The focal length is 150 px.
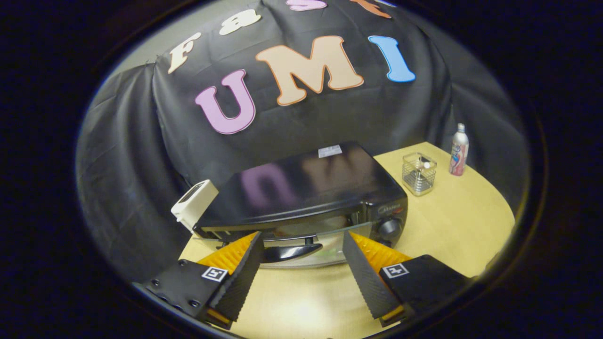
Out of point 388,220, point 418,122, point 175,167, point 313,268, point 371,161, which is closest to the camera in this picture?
point 388,220

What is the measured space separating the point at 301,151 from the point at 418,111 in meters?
0.589

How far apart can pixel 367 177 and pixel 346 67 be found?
20.62 inches

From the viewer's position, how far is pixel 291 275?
265 mm

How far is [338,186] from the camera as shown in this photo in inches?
7.85

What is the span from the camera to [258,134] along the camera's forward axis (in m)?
0.606

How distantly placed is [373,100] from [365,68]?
162 mm

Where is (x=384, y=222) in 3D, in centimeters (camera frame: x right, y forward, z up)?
(10.0, 17.0, -6.9)

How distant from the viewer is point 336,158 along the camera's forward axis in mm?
276

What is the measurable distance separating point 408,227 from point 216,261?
0.373 metres

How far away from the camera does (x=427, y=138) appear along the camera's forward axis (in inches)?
22.22

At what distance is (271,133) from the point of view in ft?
1.974

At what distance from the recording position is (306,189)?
21.6 centimetres

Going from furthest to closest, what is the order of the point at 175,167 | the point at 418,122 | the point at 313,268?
the point at 175,167 > the point at 418,122 > the point at 313,268

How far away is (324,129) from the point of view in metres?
0.581

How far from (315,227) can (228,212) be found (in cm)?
14.3

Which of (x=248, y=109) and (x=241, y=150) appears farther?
(x=241, y=150)

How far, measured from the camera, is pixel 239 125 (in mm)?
587

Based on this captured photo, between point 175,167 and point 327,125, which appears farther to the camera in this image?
point 175,167

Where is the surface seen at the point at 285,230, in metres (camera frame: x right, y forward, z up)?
(-0.025, 0.185, -0.079)

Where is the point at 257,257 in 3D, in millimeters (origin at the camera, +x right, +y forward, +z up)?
(-41, 112, -82)

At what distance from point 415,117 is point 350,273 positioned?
28.37 inches

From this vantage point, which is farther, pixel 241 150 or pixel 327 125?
pixel 241 150
